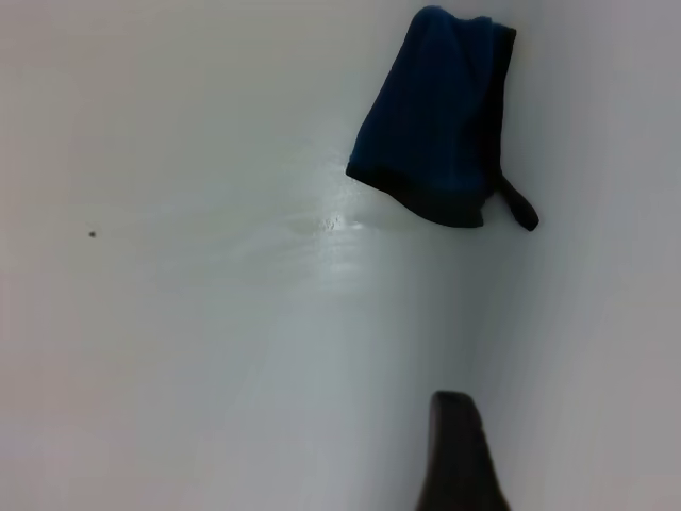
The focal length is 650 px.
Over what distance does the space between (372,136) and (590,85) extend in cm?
14.3

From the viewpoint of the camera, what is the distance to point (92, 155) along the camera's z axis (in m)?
0.442

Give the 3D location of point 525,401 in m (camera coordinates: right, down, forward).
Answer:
(0.134, 0.099, 0.458)

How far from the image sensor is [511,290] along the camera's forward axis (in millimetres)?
446

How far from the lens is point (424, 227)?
0.441 metres

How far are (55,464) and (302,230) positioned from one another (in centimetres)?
25.1

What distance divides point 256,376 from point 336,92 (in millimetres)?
205

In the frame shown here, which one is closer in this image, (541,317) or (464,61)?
(464,61)

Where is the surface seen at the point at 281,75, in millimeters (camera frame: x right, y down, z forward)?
(-35, -123, 428)

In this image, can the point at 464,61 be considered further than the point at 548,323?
No

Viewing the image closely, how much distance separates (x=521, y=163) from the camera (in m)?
0.432

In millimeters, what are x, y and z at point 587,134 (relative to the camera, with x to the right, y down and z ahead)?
(166, -83, 427)

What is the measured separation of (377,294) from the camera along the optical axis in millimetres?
450

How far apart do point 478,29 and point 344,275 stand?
0.180 metres

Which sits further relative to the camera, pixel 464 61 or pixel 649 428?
pixel 649 428

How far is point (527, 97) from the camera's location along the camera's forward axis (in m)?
0.425

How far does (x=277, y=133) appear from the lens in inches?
17.10

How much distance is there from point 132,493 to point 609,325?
1.183 ft

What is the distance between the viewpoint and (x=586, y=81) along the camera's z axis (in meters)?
0.422

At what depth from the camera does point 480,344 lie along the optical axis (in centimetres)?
45.3

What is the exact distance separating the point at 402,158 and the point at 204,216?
0.461 ft
